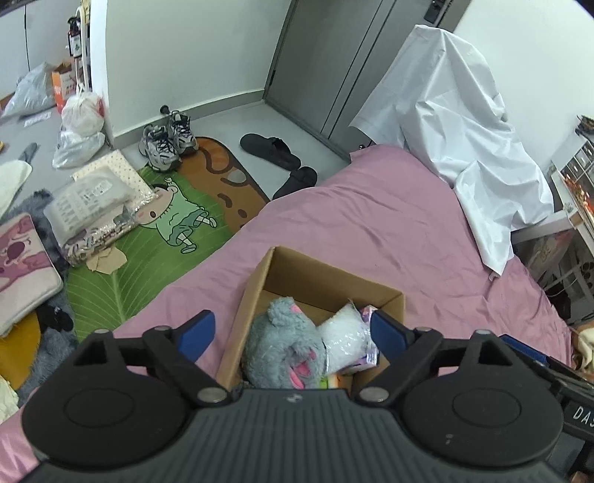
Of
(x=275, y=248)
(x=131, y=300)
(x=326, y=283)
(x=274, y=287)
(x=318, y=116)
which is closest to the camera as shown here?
(x=275, y=248)

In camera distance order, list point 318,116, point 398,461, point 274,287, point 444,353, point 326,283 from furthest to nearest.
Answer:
point 318,116 > point 274,287 > point 326,283 > point 444,353 > point 398,461

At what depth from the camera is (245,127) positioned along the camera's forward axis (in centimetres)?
130.1

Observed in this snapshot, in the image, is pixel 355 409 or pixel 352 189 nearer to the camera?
pixel 355 409

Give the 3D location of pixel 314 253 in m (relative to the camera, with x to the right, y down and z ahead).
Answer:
(0.029, 0.009, 0.394)

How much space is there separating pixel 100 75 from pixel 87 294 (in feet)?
2.755

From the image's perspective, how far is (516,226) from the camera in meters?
0.631

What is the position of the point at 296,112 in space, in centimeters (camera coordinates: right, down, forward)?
(1.7, -76.0, 142.0)

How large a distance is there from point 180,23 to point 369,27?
2.610 ft

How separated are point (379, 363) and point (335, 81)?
4.259 feet

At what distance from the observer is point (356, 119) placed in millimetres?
783

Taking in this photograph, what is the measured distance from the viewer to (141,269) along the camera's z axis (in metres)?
0.754

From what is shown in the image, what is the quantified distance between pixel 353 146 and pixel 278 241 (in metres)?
1.094

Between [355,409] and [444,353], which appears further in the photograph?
[444,353]

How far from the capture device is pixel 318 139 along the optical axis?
1406 millimetres

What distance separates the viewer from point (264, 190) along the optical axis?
3.543ft

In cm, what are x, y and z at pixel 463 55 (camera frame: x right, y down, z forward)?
(49.8, -56.2, 54.5)

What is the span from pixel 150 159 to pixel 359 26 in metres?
1.073

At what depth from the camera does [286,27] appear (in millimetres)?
1124

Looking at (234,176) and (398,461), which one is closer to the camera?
(398,461)

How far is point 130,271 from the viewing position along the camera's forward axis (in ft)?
2.424

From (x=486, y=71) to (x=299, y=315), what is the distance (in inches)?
37.22

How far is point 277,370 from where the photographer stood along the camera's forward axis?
24.0cm
